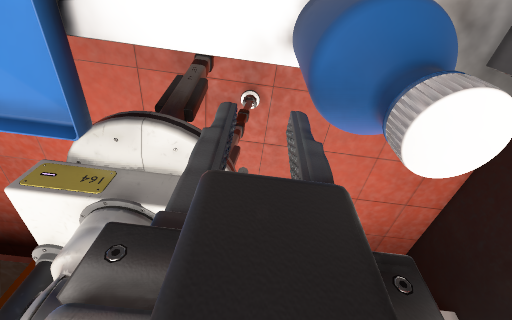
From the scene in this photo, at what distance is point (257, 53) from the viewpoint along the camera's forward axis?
283 mm

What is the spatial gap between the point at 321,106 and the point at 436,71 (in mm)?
65

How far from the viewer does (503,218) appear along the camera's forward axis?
4.117ft

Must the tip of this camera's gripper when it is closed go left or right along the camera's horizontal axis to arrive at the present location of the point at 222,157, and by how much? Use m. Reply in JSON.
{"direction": "left", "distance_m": 0.019}

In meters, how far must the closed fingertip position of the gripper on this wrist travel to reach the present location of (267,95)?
1.117

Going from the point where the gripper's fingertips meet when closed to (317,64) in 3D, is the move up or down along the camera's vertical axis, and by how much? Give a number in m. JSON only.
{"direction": "up", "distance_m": 0.028}

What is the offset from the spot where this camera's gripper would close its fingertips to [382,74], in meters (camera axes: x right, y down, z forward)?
(0.055, -0.012, -0.050)

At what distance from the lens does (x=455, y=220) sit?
1.532 meters

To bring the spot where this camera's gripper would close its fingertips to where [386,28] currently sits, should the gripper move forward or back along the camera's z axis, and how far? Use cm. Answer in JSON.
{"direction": "back", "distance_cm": 4.5}

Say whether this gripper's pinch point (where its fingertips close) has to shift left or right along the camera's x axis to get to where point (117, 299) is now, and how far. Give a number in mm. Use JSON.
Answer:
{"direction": "left", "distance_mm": 32}

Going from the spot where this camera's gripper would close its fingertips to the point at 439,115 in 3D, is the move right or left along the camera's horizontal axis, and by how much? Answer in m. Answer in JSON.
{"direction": "right", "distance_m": 0.058}

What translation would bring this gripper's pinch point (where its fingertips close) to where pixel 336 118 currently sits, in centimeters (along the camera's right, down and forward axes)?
(4.6, 0.2, -1.0)

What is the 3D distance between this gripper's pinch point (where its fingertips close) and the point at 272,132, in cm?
120.7

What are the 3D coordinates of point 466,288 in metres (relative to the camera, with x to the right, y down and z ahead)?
(1.192, 0.727, 1.405)

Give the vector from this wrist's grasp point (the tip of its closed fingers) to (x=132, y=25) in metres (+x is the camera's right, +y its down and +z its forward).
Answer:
(-0.139, -0.119, 0.105)

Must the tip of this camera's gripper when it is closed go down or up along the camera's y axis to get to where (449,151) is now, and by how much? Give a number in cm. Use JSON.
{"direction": "down", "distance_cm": 2.5}

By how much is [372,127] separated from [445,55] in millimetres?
45

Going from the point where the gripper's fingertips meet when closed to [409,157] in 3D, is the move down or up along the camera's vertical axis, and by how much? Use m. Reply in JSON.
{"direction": "down", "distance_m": 0.027}

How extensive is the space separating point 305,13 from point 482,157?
0.189m

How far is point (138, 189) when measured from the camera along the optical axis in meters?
0.390
